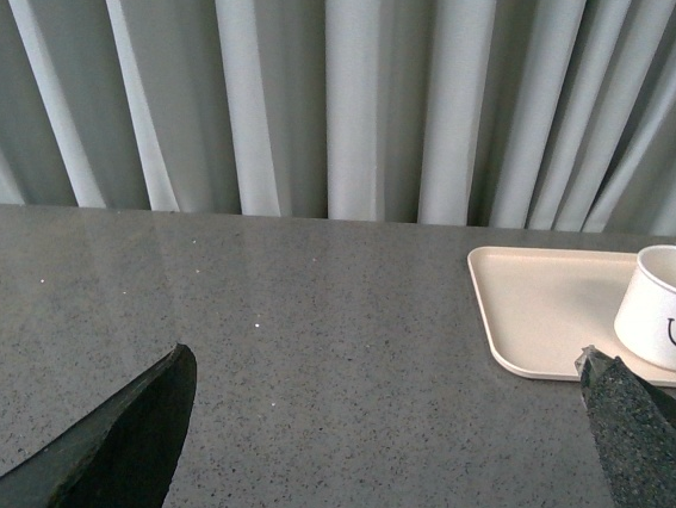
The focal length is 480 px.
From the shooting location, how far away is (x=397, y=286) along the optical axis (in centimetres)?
55.0

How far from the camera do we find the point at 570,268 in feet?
1.902

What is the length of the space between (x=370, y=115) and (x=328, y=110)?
0.058 meters

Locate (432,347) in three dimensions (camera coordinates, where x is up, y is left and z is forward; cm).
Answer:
(-9.0, -9.1, 45.5)

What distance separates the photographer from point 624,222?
0.684 metres

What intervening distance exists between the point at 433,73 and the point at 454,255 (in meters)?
0.230

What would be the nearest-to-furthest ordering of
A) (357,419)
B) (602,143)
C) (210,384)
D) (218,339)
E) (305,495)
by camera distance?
1. (305,495)
2. (357,419)
3. (210,384)
4. (218,339)
5. (602,143)

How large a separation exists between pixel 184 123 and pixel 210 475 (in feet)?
1.555

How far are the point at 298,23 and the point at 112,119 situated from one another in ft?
0.971

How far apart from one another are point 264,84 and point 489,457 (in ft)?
1.568

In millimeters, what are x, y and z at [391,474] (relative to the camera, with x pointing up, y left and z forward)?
(-158, -39, 338)

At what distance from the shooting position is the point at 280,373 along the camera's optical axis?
42.4cm

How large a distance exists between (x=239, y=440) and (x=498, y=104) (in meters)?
0.518

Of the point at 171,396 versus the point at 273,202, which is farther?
the point at 273,202

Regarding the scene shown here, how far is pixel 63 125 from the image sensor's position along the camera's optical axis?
25.58 inches

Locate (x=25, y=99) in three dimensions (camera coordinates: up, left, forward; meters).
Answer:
(0.220, 0.445, 0.679)

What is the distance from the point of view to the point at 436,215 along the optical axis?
2.272ft

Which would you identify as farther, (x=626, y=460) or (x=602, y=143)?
(x=602, y=143)

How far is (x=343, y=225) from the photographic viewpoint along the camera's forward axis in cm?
69.0

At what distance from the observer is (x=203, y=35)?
0.604m

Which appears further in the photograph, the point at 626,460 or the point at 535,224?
the point at 535,224

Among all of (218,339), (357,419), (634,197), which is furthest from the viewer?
(634,197)

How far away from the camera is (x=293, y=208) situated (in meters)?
0.722
